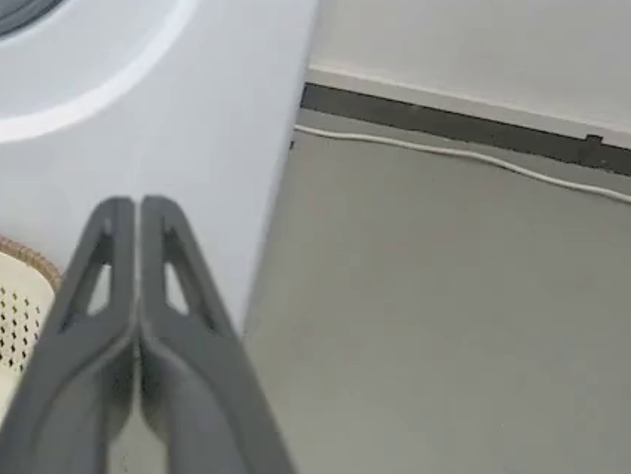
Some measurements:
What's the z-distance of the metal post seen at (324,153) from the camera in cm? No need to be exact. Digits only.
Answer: No metal post visible.
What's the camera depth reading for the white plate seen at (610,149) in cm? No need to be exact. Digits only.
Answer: Not in frame.
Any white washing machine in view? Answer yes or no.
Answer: Yes.
